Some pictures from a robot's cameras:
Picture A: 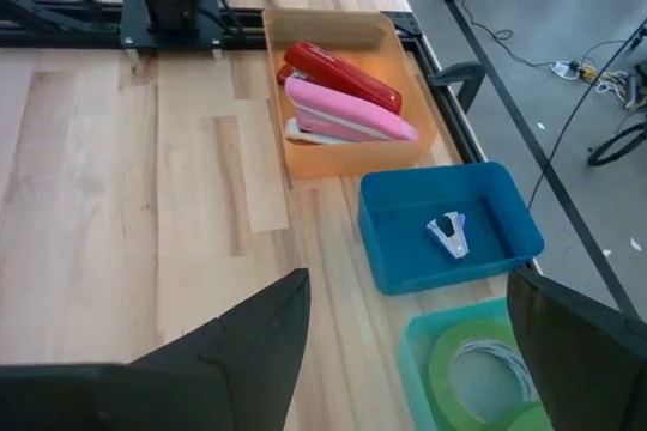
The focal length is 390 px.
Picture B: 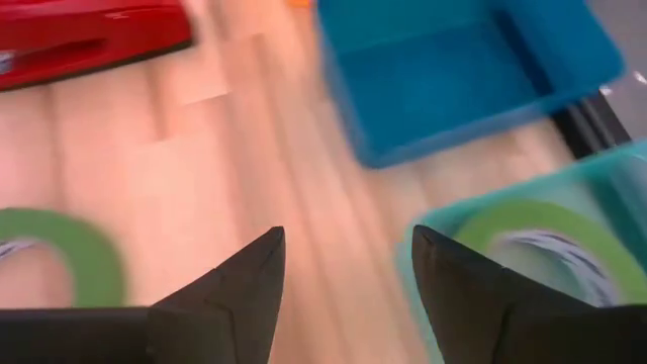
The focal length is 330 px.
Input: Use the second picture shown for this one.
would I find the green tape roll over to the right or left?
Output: left
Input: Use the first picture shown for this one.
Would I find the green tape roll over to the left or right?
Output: right
